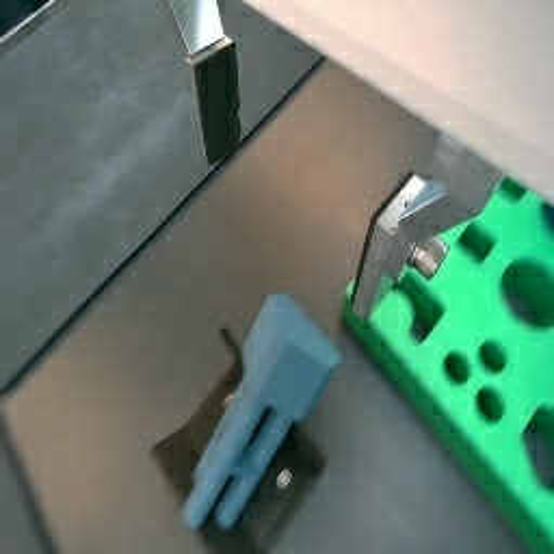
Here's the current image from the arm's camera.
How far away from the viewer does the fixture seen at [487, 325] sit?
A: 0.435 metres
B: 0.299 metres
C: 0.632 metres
B
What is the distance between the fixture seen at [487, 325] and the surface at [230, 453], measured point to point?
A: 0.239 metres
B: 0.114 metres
A
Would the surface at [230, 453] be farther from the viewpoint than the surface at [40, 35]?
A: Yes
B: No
B
